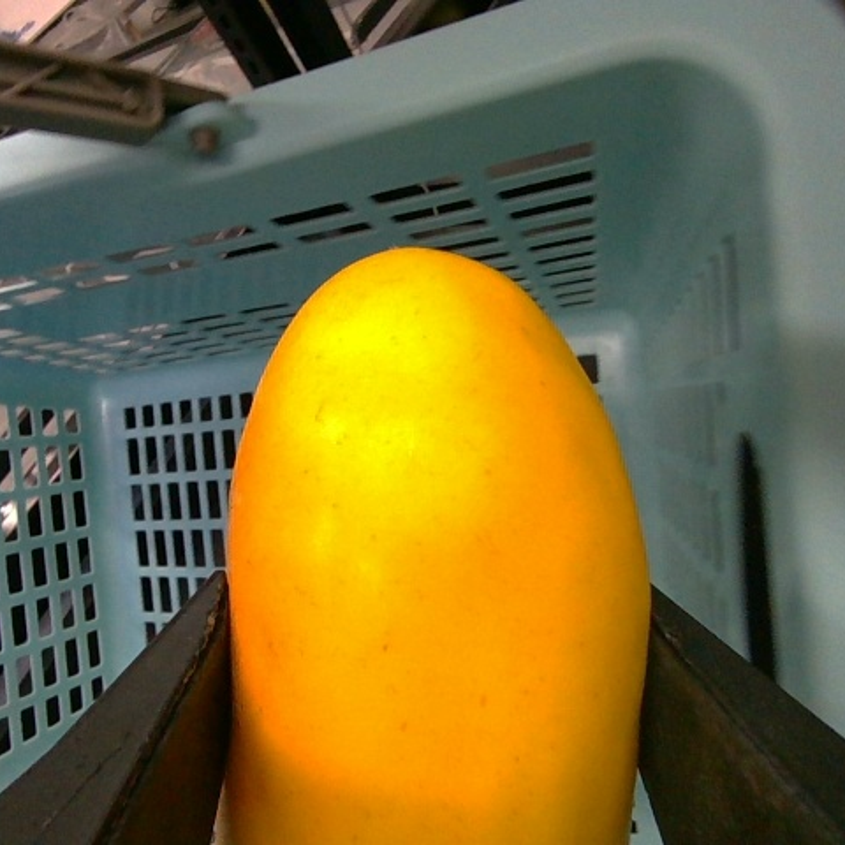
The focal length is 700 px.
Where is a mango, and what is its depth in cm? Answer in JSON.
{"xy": [430, 529], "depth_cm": 7.1}
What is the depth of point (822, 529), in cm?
11.3
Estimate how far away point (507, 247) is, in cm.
20.5
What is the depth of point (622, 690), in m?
0.077
